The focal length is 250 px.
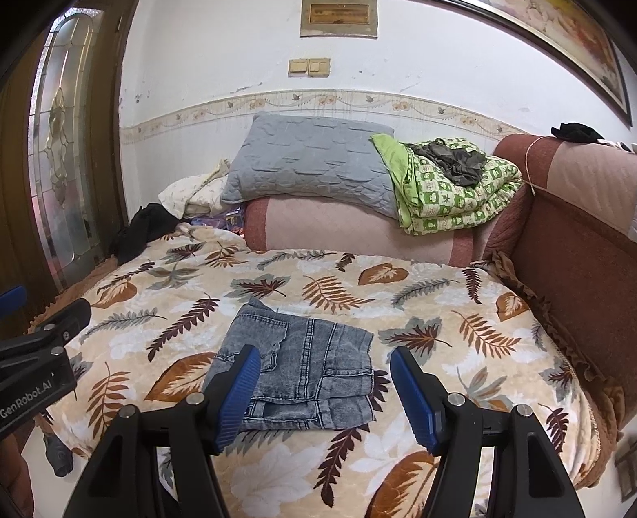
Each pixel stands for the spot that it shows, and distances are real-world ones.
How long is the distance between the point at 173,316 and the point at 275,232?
44.8 centimetres

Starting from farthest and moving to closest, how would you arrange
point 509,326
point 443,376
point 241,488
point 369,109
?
point 369,109, point 509,326, point 443,376, point 241,488

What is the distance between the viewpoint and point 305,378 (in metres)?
0.31

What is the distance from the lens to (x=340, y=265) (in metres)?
0.74

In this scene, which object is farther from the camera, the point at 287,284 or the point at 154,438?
the point at 287,284

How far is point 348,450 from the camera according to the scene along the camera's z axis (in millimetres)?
251

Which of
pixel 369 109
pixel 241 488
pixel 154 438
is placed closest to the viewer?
pixel 154 438

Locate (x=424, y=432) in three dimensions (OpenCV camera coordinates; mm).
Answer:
(36, 58, 64)

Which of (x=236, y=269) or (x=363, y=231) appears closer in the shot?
(x=236, y=269)

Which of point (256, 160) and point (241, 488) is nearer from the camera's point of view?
point (241, 488)

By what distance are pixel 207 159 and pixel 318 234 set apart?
2.304ft

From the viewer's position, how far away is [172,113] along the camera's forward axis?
960 mm

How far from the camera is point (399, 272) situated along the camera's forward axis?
70.4cm

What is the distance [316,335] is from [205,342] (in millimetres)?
218

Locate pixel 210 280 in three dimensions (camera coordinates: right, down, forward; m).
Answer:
(-0.289, 0.054, 0.625)

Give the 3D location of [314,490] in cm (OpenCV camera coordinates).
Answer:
(-0.7, 27.0, 20.1)

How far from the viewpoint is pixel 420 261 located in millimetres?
775

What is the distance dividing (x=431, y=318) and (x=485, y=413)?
0.49 metres

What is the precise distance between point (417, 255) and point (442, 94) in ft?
2.39

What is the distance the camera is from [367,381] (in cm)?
28.6

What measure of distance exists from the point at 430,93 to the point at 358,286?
0.88 m

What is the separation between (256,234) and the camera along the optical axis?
2.778 ft

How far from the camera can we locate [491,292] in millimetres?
607
